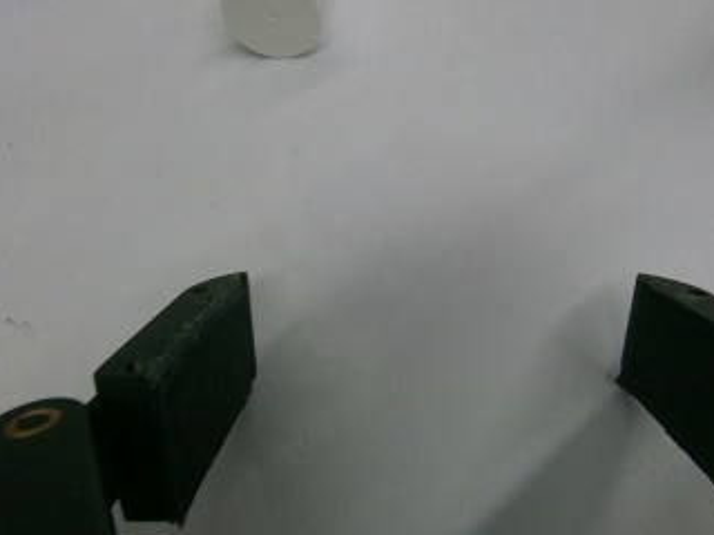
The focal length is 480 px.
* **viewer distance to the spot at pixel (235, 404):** 8.2 centimeters
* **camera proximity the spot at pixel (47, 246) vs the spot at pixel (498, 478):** The spot at pixel (498, 478)
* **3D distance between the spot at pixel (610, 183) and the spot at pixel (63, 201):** 14.7 centimeters
